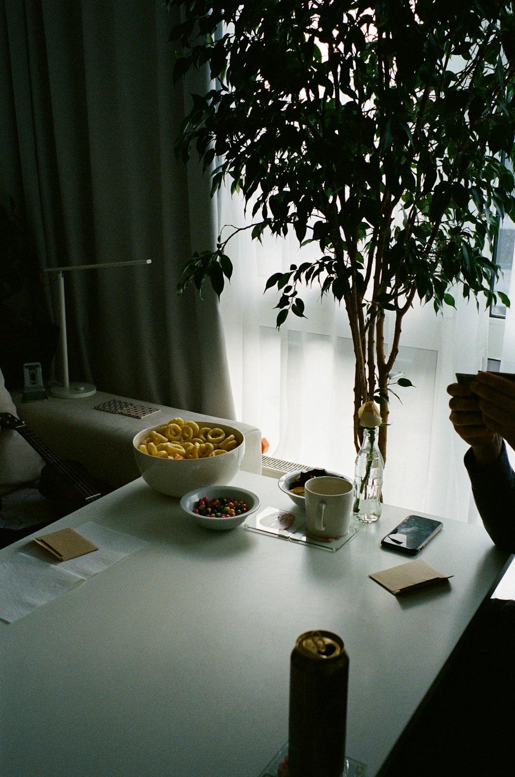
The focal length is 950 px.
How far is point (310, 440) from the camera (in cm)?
298.4
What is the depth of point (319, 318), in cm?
284.8
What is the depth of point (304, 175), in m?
1.929
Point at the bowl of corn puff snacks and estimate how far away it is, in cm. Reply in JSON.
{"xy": [188, 455], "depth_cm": 200.4}
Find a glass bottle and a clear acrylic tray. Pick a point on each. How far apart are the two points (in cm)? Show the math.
Glass bottle: pixel (368, 478), depth ≈ 192.1 cm
Clear acrylic tray: pixel (292, 528), depth ≈ 189.9 cm
Offset in the image plane ≈ 18.3 cm
Depth offset = 192.1 - 189.9 = 2.2 cm
Distance = sqrt(offset in the image plane^2 + depth offset^2) = sqrt(18.3^2 + 2.2^2) = 18.4 cm
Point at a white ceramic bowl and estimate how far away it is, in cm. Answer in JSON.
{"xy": [189, 468], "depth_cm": 195.5}
